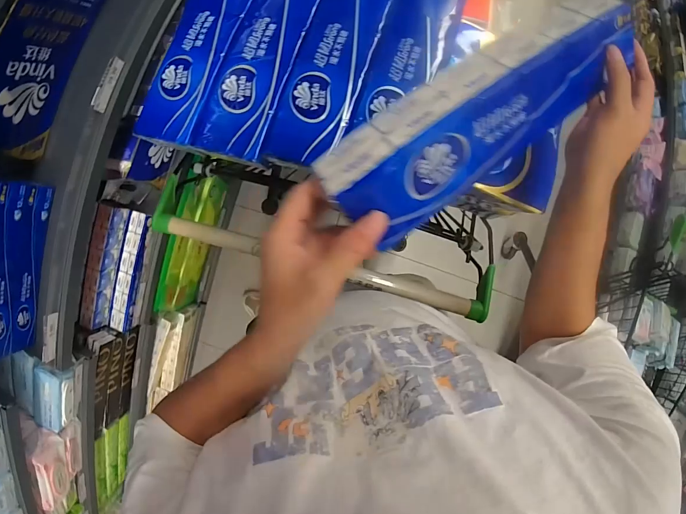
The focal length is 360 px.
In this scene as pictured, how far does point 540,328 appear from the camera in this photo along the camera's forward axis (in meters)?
0.332

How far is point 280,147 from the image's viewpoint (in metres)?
0.336

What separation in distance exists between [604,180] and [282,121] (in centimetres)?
29.7

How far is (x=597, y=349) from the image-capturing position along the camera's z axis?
26.2cm

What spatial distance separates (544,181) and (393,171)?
26.7cm

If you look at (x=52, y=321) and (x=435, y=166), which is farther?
(x=52, y=321)

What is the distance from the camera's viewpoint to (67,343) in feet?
1.727

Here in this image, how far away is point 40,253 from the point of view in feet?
1.606

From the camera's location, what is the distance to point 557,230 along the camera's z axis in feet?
0.981

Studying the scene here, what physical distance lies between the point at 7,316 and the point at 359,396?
0.603 m

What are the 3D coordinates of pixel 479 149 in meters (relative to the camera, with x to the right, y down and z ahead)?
(0.097, -0.078, 0.237)

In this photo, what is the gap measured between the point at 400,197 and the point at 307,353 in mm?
182

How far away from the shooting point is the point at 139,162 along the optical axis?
68.6 centimetres

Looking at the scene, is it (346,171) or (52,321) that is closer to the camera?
(346,171)

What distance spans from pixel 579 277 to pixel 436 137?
7.77 inches

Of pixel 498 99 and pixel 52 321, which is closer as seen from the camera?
pixel 498 99

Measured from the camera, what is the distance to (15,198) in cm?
38.7

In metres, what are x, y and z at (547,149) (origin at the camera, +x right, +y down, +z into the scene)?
(0.249, -0.136, 0.376)

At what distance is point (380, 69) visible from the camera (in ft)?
1.069

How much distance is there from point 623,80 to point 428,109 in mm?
174

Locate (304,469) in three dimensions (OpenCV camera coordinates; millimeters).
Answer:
(-24, 137, 205)
